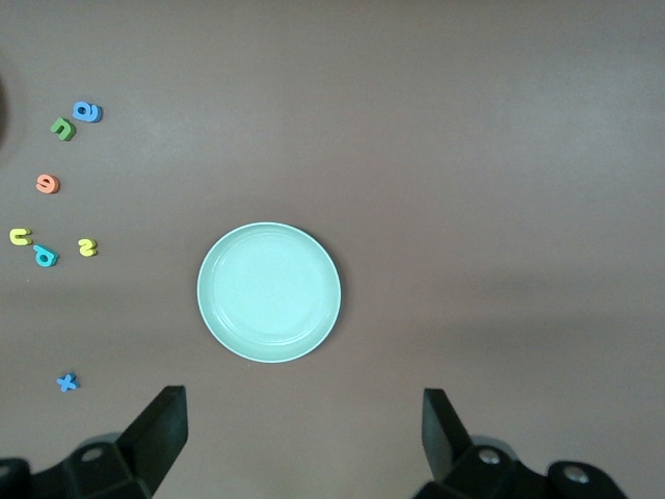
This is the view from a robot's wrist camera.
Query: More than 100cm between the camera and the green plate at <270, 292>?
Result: No
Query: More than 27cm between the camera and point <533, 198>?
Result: Yes
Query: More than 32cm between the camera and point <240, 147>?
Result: Yes
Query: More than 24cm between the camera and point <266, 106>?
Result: Yes
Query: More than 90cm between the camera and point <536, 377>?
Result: No
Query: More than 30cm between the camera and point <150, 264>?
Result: Yes
